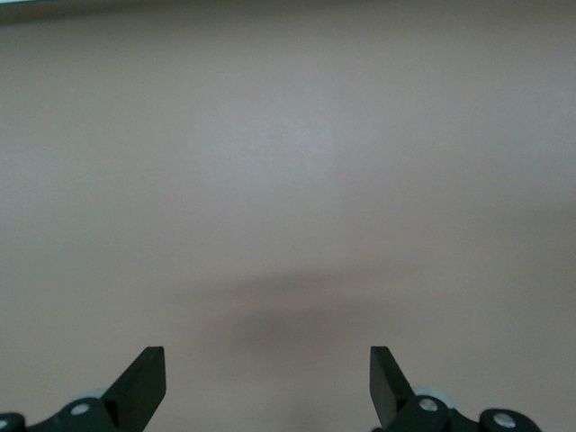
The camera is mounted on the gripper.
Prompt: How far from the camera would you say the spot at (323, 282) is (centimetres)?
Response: roughly 63 cm

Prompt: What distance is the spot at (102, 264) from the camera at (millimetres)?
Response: roughly 622 mm

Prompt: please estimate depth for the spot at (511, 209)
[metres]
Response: roughly 0.62 m

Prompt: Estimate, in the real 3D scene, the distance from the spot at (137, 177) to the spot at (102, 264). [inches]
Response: roughly 7 in

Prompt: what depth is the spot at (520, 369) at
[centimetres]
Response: roughly 64 cm

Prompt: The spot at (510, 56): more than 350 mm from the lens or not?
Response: yes

